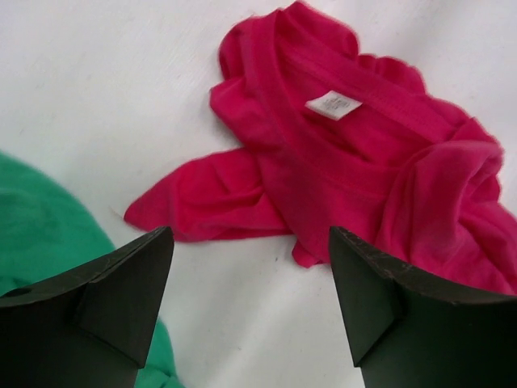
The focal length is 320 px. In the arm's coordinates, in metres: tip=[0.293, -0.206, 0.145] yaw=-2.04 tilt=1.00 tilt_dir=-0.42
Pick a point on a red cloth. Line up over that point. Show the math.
Red cloth: pixel (401, 171)
Going straight down, the gripper lands at: (266, 232)
Gap right in the picture: about 0.093 m
Gap up in the picture: about 0.038 m
Picture right, in the arm's axes = (cos(yaw), sin(yaw)) = (cos(-2.04), sin(-2.04)) = (-0.452, -0.892)
Picture up, in the arm's axes = (-sin(yaw), cos(yaw)) = (0.892, -0.452)
Move = gap right * picture right + gap up * picture up = 0.093 * (-0.452, -0.892) + 0.038 * (0.892, -0.452) = (-0.008, -0.100) m
Target = tip + move = (0.293, -0.206) + (-0.008, -0.100) = (0.285, -0.306) m
Length of the move = sqrt((-0.008)^2 + (-0.100)^2) = 0.100 m
Lined up already (within 0.02 m)? 0.100 >= 0.02, so no
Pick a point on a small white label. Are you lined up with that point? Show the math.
Small white label: pixel (333, 105)
Going straight down, the gripper lands at: (266, 232)
Gap right in the picture: about 0.050 m
Gap up in the picture: about 0.083 m
Picture right, in the arm's axes = (cos(yaw), sin(yaw)) = (cos(-2.04), sin(-2.04)) = (-0.452, -0.892)
Picture up, in the arm's axes = (-sin(yaw), cos(yaw)) = (0.892, -0.452)
Move = gap right * picture right + gap up * picture up = 0.050 * (-0.452, -0.892) + 0.083 * (0.892, -0.452) = (0.051, -0.082) m
Target = tip + move = (0.293, -0.206) + (0.051, -0.082) = (0.344, -0.288) m
Length of the move = sqrt(0.051^2 + (-0.082)^2) = 0.097 m
Lined up (within 0.02 m)? 0.097 >= 0.02, so no
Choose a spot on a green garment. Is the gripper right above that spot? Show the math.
Green garment: pixel (51, 236)
Going straight down, the gripper lands at: (266, 232)
Gap right in the picture: about -0.192 m
Gap up in the picture: about -0.002 m
Picture right, in the arm's axes = (cos(yaw), sin(yaw)) = (cos(-2.04), sin(-2.04)) = (-0.452, -0.892)
Picture up, in the arm's axes = (-sin(yaw), cos(yaw)) = (0.892, -0.452)
Move = gap right * picture right + gap up * picture up = -0.192 * (-0.452, -0.892) + (-0.002) * (0.892, -0.452) = (0.085, 0.172) m
Target = tip + move = (0.293, -0.206) + (0.085, 0.172) = (0.378, -0.034) m
Length of the move = sqrt(0.085^2 + 0.172^2) = 0.192 m
Lined up (within 0.02 m)? 0.192 >= 0.02, so no
